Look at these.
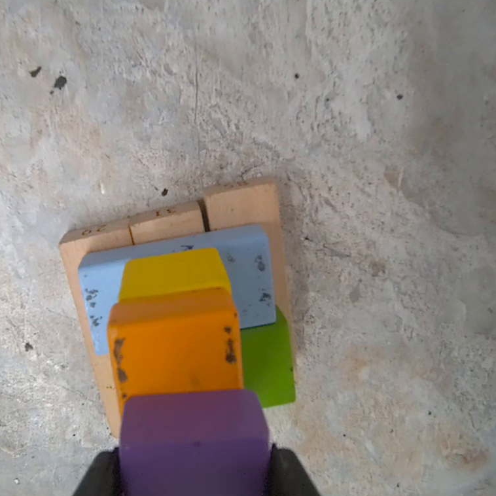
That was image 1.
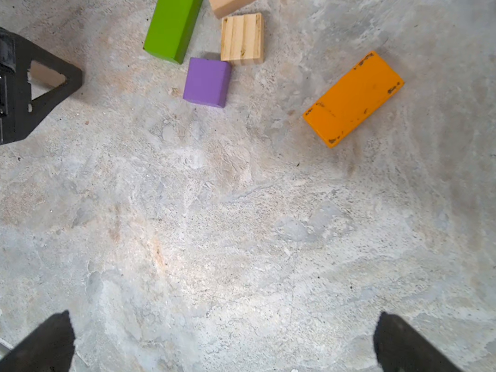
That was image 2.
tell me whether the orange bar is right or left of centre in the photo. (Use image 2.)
right

